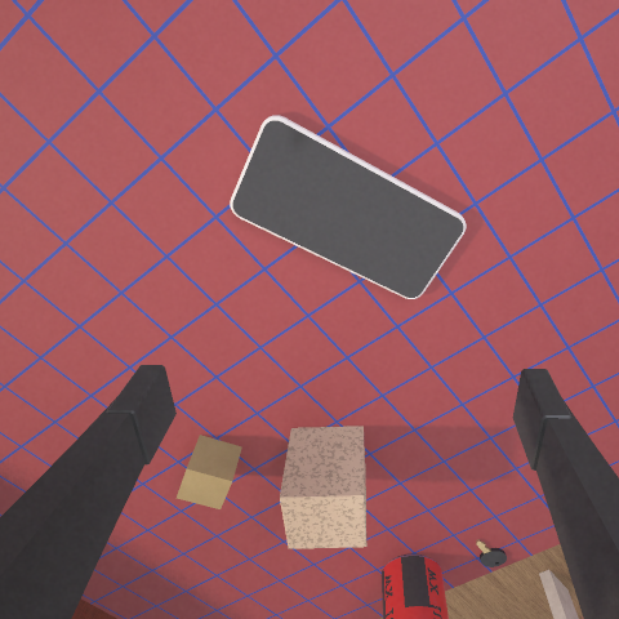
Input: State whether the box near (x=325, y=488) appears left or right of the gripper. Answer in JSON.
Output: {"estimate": "left"}
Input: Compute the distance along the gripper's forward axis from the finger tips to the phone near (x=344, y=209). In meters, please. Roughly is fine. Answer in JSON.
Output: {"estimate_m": 0.20}
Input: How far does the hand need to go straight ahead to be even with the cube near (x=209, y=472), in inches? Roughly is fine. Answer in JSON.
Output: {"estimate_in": 7}
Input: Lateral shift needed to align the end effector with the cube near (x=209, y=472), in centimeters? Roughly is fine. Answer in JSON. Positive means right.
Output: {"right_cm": -13}
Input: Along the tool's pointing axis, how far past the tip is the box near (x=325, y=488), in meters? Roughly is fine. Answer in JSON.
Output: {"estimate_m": 0.14}
